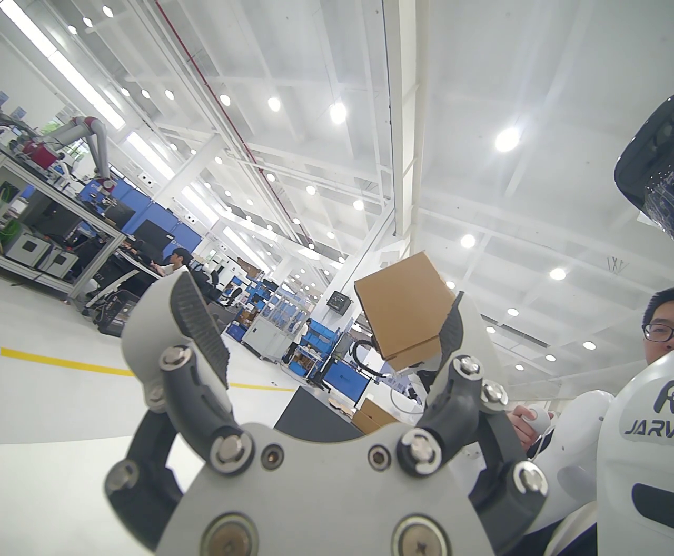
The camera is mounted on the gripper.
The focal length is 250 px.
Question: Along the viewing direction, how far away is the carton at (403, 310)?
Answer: roughly 0.7 feet

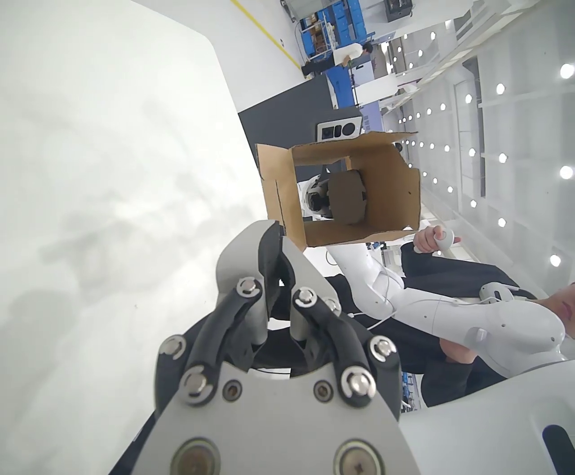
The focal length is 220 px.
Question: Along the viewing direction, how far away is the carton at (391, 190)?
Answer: roughly 0.6 feet

